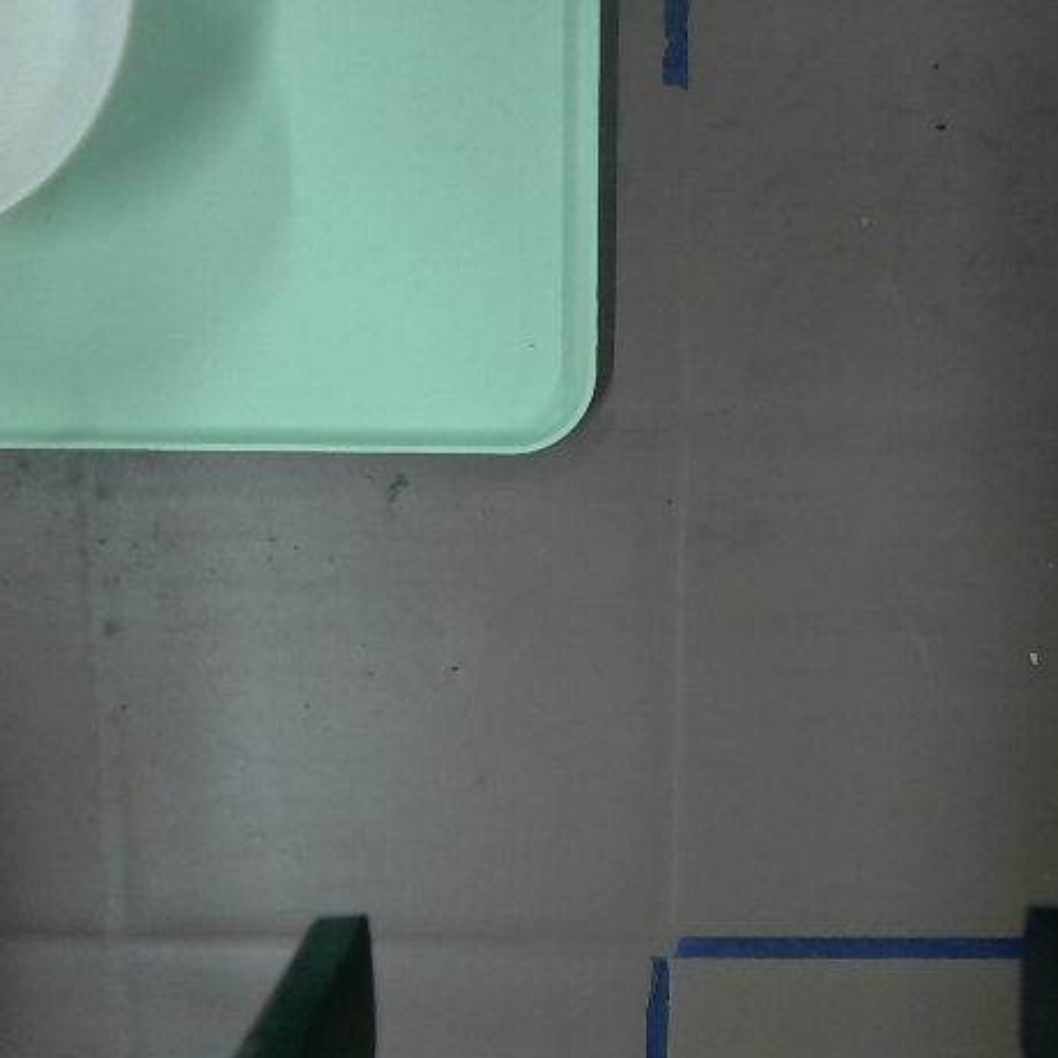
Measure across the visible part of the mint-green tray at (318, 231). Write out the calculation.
True size ≈ 24.1 cm
Opposite edges: (1, 220), (597, 227)
Apparent size = √((597 - 1)² + (227 - 220)²) = 596 px
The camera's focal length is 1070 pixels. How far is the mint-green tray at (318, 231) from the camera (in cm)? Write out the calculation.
Depth = focal length · true size / apparent size = 1070 · 24.1 / 596 = 43.3 cm
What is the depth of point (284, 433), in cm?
44.6
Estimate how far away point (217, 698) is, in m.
0.462
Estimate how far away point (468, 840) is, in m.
0.473
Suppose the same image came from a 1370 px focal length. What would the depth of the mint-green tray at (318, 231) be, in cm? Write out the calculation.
Depth = focal length · true size / apparent size = 1370 · 24.1 / 596 = 55.4 cm
